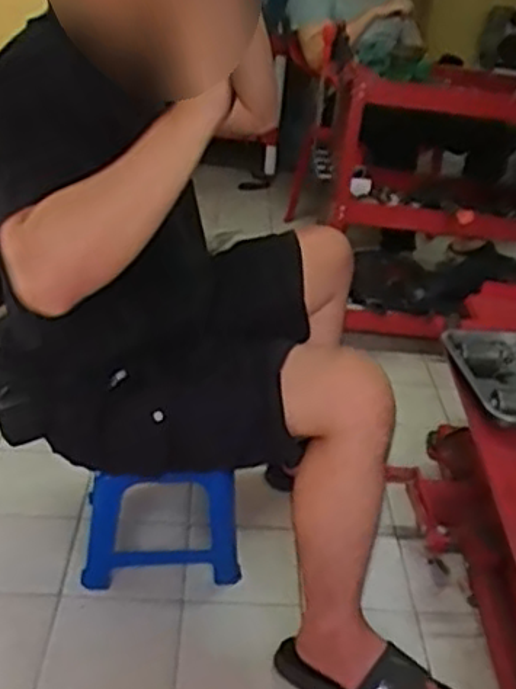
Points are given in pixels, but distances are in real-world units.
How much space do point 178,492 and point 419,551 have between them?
47.2 centimetres

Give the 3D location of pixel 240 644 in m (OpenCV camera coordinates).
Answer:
(-0.027, 0.478, 1.295)

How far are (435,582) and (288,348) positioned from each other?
2.081 feet

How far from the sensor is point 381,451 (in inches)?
42.61

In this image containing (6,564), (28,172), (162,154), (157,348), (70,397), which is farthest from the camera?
(6,564)

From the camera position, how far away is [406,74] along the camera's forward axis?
7.084 feet

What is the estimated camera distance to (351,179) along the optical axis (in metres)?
2.145

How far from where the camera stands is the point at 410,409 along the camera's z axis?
197.5 centimetres

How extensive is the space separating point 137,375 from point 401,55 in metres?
1.380

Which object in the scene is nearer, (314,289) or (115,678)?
(115,678)

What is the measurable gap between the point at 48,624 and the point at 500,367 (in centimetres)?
87.8

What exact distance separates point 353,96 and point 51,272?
1.361 m

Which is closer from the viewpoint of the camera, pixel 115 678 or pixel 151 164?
pixel 151 164

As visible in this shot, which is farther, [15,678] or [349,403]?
[15,678]

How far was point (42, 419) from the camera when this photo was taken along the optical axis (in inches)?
46.90

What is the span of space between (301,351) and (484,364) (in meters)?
0.521

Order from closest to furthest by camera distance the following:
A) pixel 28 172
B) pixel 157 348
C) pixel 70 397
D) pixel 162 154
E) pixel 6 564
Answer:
1. pixel 162 154
2. pixel 28 172
3. pixel 70 397
4. pixel 157 348
5. pixel 6 564

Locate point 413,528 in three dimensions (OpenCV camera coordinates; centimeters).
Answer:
(30.3, 35.8, 157.5)

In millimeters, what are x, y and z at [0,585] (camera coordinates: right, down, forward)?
(-421, 396, 1369)

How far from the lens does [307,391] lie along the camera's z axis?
1061mm

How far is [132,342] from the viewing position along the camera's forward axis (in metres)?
1.119

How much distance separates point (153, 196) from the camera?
911 millimetres

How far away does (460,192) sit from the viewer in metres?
2.366
